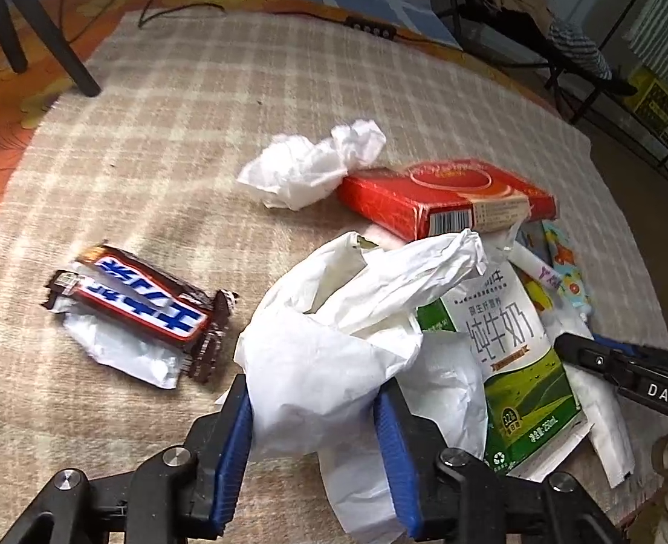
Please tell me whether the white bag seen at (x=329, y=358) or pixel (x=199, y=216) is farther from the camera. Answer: pixel (x=199, y=216)
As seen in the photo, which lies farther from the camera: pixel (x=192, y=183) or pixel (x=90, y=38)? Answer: pixel (x=90, y=38)
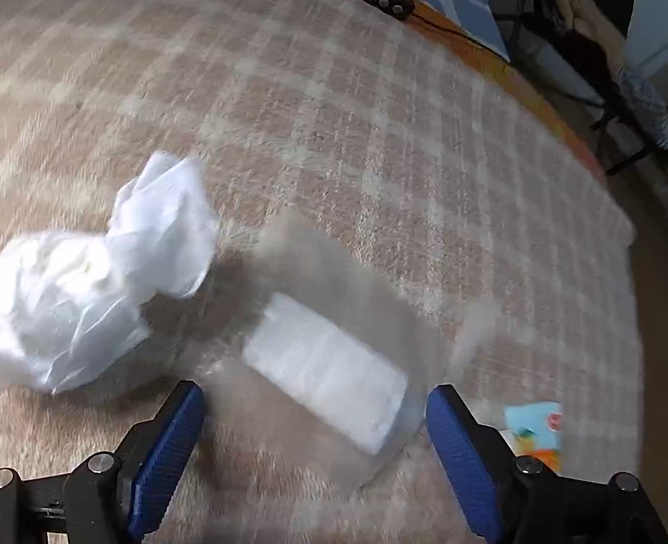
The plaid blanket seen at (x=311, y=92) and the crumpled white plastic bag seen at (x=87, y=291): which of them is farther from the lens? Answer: the plaid blanket
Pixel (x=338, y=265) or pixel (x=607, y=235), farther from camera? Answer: pixel (x=607, y=235)
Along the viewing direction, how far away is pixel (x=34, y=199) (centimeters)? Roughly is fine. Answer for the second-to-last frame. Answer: roughly 17 cm
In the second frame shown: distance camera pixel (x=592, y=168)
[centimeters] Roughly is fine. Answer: roughly 41 cm
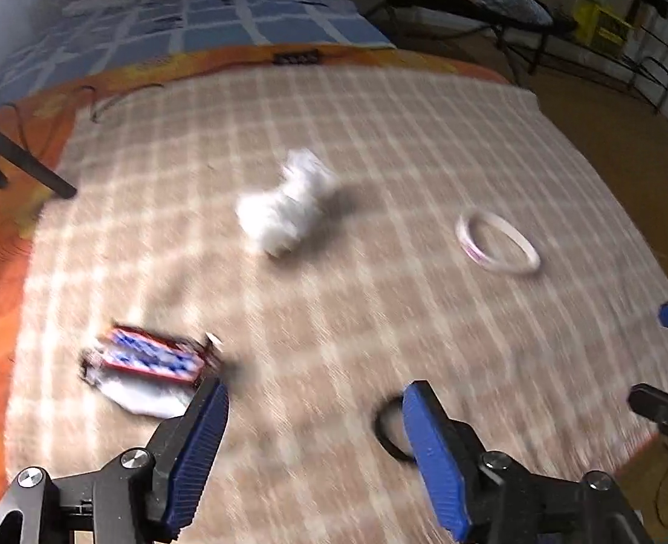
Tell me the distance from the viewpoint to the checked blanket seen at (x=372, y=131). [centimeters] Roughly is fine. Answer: roughly 37 cm
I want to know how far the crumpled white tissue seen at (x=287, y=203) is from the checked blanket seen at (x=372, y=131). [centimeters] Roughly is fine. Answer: roughly 18 cm
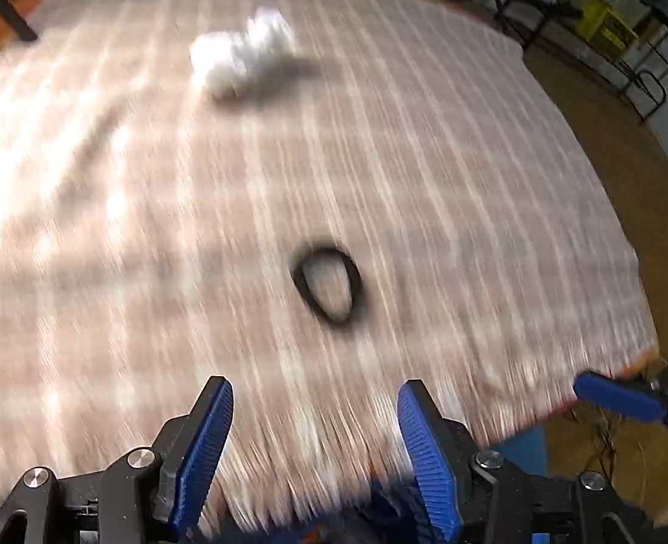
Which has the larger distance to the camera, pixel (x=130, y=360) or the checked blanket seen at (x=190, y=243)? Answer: the checked blanket seen at (x=190, y=243)
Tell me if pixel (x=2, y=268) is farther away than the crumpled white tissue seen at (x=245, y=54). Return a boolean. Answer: false
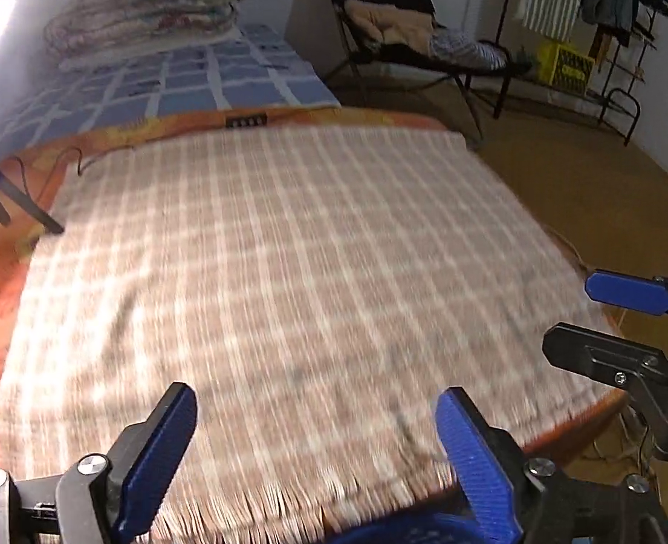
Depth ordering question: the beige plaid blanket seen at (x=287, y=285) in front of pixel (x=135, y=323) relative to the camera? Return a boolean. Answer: false
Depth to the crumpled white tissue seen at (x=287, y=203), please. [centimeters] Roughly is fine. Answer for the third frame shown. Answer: roughly 25 cm
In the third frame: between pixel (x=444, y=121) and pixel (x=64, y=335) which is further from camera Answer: pixel (x=444, y=121)
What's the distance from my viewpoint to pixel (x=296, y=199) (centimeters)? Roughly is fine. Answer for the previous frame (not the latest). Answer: roughly 21 cm
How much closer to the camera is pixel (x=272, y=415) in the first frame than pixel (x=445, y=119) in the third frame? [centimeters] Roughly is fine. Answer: 31 cm
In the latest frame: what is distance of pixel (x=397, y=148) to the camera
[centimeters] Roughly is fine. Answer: roughly 58 cm
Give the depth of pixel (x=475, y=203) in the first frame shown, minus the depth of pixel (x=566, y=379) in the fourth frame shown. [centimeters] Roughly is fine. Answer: -4 cm
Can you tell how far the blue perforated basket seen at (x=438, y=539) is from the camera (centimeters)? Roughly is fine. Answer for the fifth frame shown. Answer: roughly 30 cm
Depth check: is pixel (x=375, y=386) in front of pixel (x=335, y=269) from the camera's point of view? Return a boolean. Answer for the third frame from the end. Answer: true
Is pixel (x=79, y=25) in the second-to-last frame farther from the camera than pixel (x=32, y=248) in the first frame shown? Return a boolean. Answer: true
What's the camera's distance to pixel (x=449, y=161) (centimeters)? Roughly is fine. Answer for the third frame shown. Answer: roughly 36 cm
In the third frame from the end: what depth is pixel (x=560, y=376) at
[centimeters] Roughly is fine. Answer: roughly 24 cm
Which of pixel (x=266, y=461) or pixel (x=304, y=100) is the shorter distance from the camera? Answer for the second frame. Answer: pixel (x=266, y=461)
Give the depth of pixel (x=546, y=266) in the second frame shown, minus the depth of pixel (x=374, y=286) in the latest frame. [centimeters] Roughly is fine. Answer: -13 cm
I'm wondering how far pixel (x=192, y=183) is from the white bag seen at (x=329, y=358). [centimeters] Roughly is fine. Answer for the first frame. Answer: roughly 15 cm
